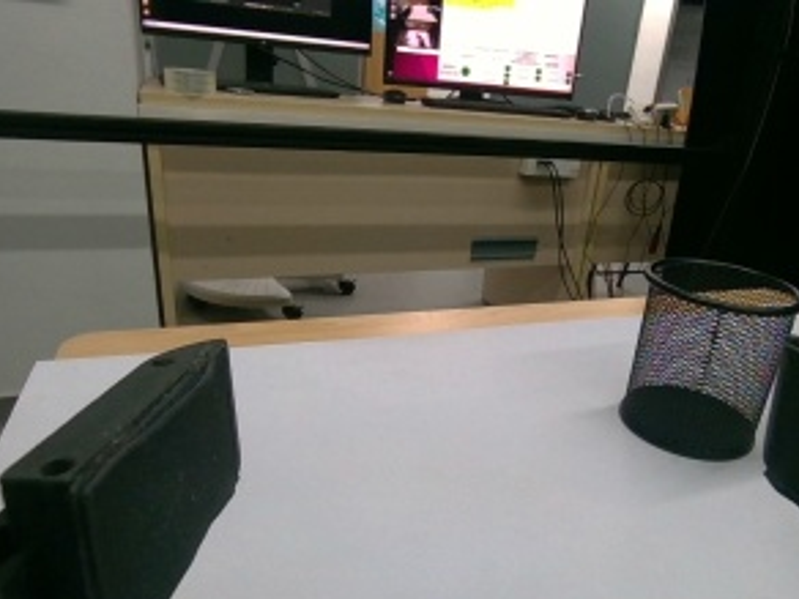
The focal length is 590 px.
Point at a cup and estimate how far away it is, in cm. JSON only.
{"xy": [721, 307], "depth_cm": 30.9}
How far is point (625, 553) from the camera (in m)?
0.266
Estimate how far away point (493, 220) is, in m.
1.643
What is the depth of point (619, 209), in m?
1.767
